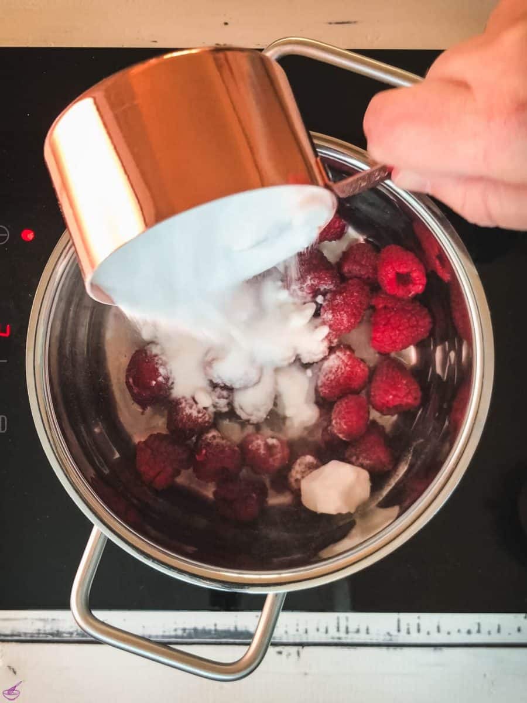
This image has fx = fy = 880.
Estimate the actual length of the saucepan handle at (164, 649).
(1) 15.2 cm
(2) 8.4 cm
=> 2
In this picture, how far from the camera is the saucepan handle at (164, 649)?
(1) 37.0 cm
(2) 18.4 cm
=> 1
